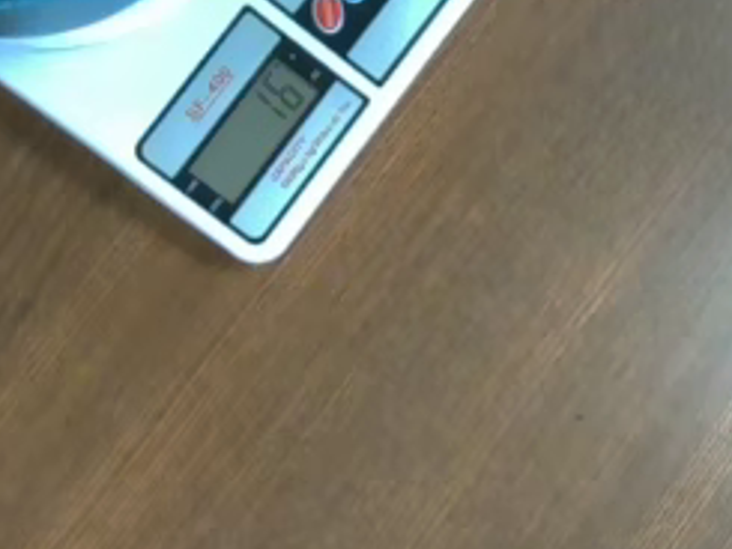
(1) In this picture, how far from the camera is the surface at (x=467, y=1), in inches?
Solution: ~14.5 inches
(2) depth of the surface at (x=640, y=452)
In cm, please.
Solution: ~35.8 centimeters
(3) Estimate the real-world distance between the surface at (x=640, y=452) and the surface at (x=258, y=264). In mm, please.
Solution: ~158 millimeters
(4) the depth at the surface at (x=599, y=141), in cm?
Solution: ~37.6 centimeters
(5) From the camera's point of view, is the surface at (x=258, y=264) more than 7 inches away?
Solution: yes
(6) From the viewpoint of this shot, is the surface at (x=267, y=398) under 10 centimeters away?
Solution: no
